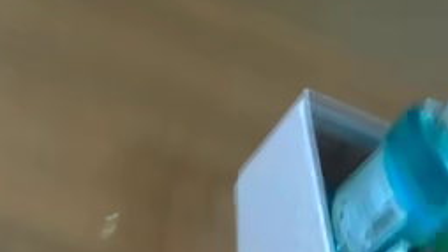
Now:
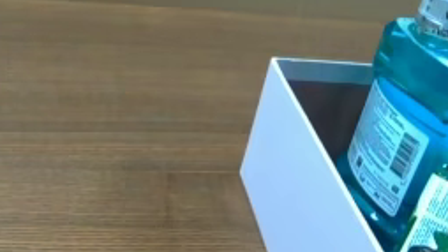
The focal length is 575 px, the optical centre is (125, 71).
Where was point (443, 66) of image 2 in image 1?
[444, 166]
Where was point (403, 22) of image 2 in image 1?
[424, 113]
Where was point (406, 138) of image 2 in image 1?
[390, 207]
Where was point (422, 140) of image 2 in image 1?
[401, 212]
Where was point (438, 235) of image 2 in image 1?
out of view
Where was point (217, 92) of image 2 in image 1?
[240, 97]
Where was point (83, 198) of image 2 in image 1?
[101, 153]
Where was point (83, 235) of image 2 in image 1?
[93, 185]
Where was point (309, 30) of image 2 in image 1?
[339, 66]
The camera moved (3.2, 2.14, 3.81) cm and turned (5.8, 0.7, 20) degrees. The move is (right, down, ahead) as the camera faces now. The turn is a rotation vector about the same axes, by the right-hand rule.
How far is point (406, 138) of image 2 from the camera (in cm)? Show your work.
In image 1: (390, 207)
Lens distortion: small
Corrected for the turn = (390, 207) rotated by (-5.8, -0.7, -20) degrees = (428, 167)
Shift in y = 167 − 138 = 29 px
Pixels from centre = 167 − 71 = 96 px
Depth = (focal length × move down − pixels from centre × move ahead) ÷ shift = (575 × 2.14 − 96 × 3.81) ÷ 29 = (1230.5 − 365.76) ÷ 29 = 864.74 ÷ 29 = 29.8 cm
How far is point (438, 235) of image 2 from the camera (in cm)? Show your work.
In image 1: out of view, so can't triangulate
Depth ≈ 23.7 cm
